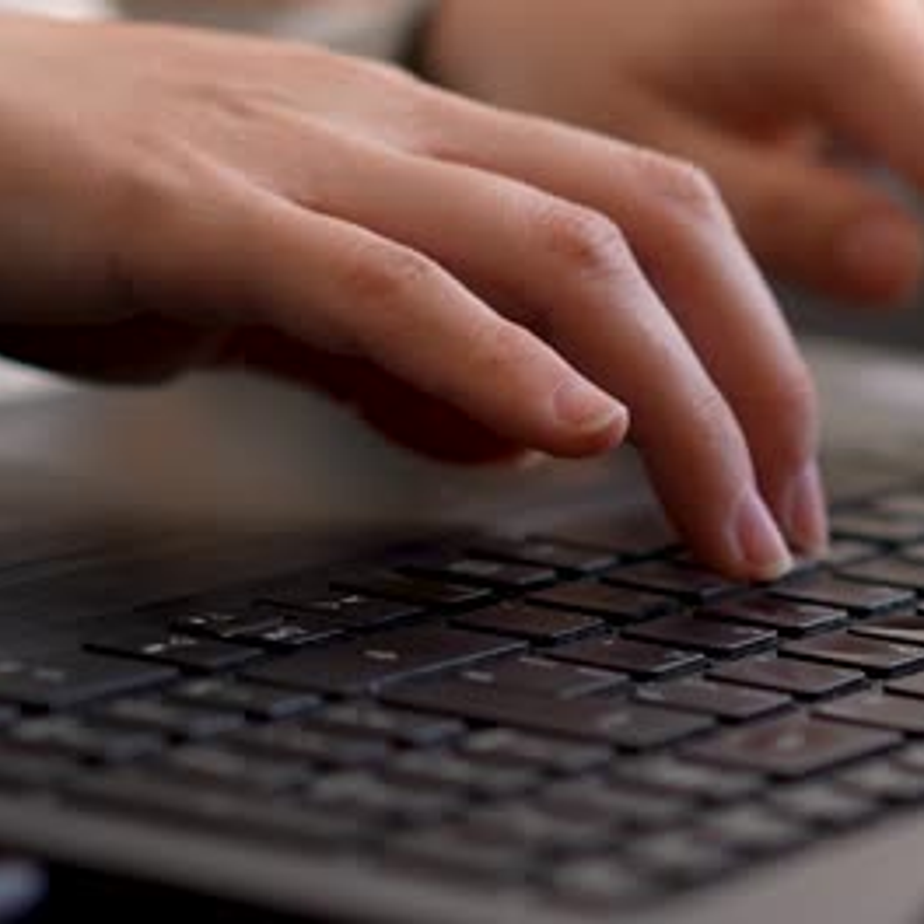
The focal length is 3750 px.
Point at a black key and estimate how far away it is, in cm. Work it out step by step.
Position in the image: (551, 712)
Edge pixels: (390, 694), (708, 726)
Apparent size = √((708 − 390)² + (726 − 694)²) = 320 px
Actual size ≈ 3.5 cm
Distance from the camera = focal length × actual size ÷ apparent size = 3750 × 3.5 ÷ 320 = 41.0 cm
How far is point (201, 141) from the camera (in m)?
0.514
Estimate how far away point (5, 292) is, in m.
0.524
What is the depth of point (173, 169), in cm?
50.4
